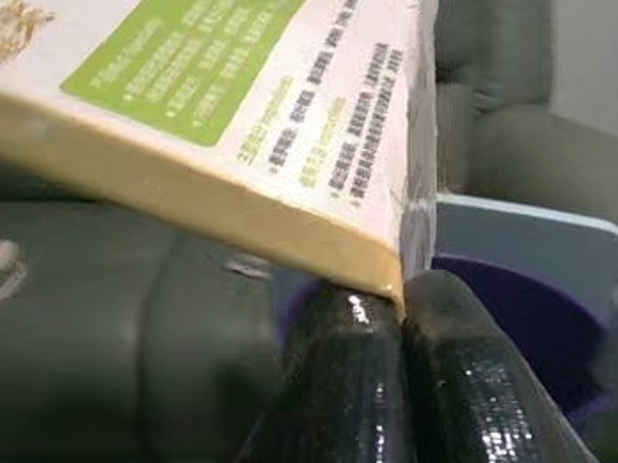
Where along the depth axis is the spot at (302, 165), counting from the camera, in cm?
around 9.5 centimeters
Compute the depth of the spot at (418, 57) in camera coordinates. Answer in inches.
around 5.7 inches
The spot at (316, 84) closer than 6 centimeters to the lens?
no
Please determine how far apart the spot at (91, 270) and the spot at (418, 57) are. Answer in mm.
around 928 millimeters
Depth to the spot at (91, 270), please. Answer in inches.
around 39.8 inches
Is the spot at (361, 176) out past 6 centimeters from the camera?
yes
